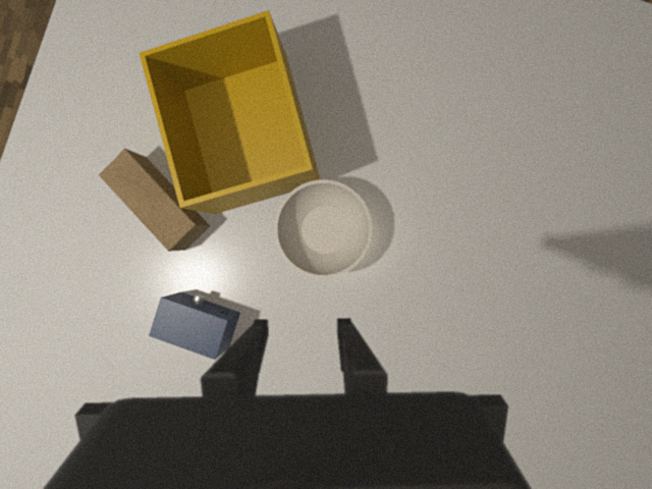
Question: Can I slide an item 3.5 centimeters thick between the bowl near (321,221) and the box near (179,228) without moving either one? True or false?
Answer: true

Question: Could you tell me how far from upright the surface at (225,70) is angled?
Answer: 0 deg

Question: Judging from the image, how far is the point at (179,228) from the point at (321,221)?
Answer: 13.6 centimeters

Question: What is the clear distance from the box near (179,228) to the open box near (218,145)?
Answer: 1.2 centimeters

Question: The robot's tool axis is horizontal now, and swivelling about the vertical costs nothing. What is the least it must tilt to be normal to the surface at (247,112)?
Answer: 90 deg

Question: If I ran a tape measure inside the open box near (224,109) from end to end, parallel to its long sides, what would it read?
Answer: 12.6 centimeters

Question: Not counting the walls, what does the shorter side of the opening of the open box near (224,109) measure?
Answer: 10.7 centimeters

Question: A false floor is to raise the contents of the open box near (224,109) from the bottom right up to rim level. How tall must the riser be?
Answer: 7.7 centimeters

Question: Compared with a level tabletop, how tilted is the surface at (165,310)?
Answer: 0 deg

